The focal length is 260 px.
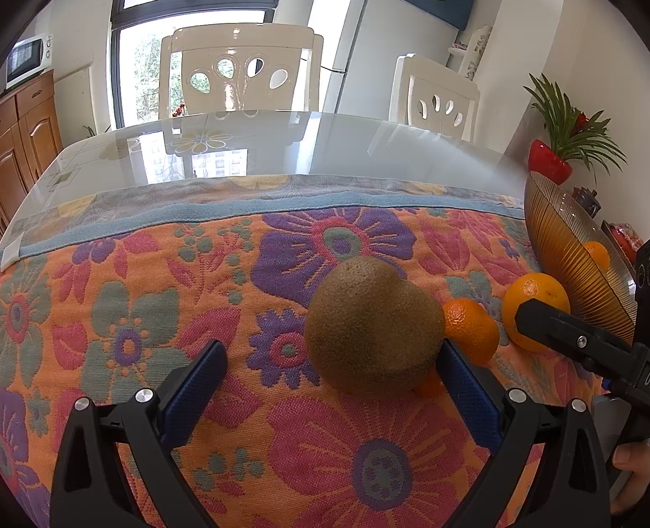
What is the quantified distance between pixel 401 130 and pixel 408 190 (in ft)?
0.826

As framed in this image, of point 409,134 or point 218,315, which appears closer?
point 218,315

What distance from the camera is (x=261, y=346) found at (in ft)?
0.386

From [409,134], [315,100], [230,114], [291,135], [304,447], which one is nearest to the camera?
[304,447]

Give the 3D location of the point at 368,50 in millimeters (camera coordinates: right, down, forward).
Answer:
(165, -831, 744)

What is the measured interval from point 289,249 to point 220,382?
8.7 centimetres

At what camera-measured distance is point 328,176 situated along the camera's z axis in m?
0.244

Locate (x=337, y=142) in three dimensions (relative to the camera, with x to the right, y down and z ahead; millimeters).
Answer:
(16, -160, 316)

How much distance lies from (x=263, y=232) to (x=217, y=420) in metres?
0.113

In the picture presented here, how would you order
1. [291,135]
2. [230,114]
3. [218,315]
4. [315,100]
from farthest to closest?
[315,100]
[230,114]
[291,135]
[218,315]

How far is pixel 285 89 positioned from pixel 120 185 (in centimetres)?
45.4

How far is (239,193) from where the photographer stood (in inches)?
7.84

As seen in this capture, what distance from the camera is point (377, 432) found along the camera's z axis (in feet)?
0.328

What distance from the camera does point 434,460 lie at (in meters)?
0.091

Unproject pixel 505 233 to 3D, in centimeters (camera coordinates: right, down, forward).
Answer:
(19.9, -3.6, 23.5)

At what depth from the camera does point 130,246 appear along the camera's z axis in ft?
0.434

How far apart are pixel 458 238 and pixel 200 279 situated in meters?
0.200

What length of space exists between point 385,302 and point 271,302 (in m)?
0.067

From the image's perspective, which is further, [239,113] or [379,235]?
[239,113]

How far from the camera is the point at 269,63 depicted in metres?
0.437

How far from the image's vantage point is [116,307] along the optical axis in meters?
0.106

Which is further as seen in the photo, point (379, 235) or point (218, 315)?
point (379, 235)

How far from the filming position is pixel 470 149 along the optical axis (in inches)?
19.42
